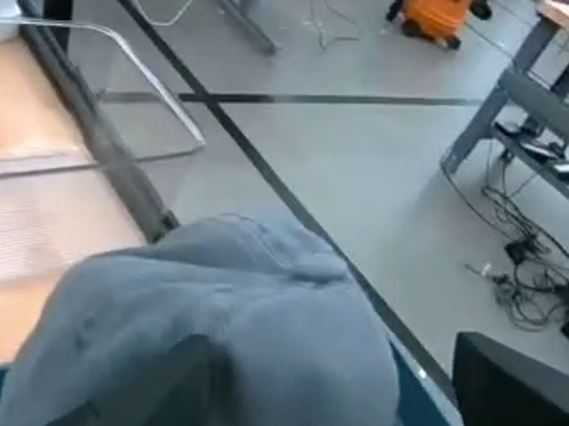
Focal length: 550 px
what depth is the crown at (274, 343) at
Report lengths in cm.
10.5 cm
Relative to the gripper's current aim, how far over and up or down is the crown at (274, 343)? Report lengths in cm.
1.1 cm to the left and 0.4 cm up
